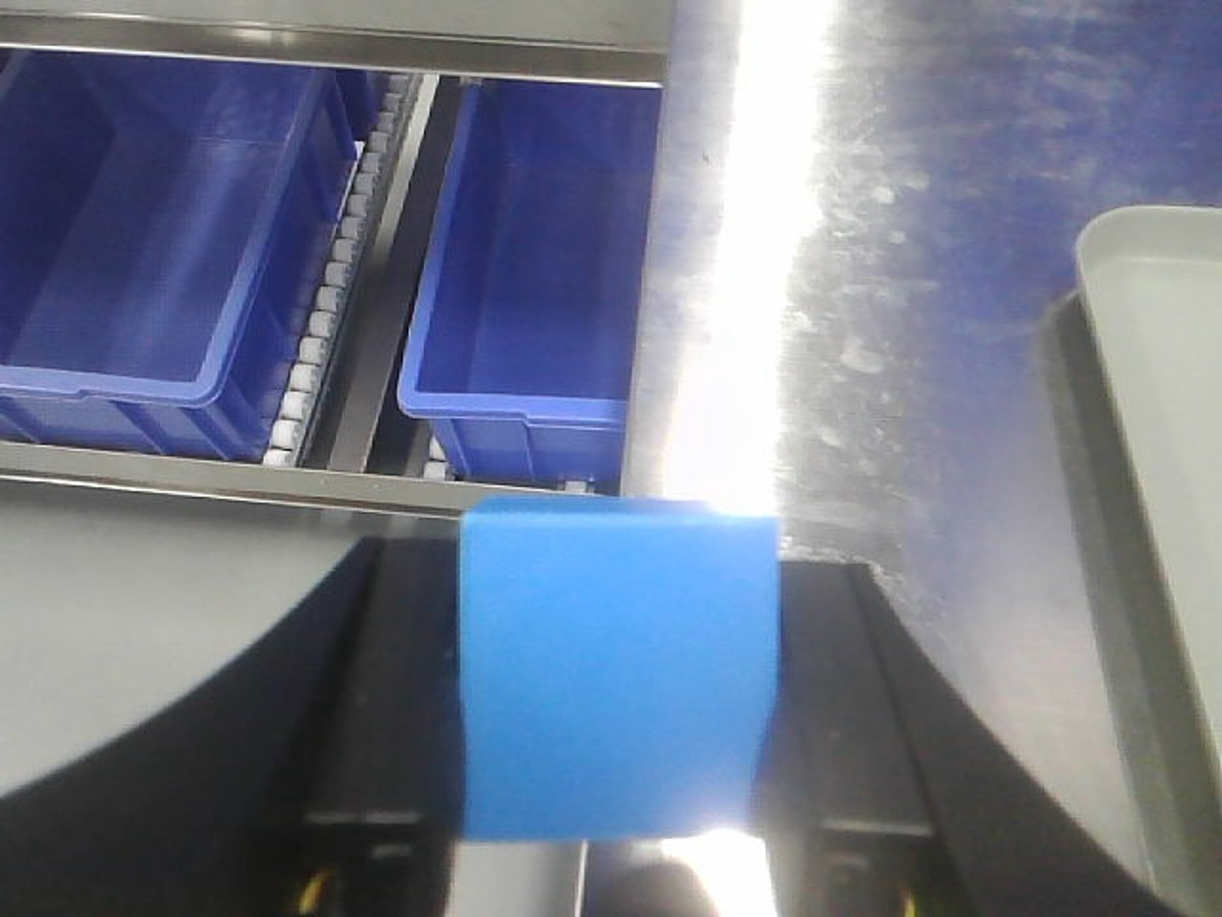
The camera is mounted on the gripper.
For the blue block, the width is 32 millimetres.
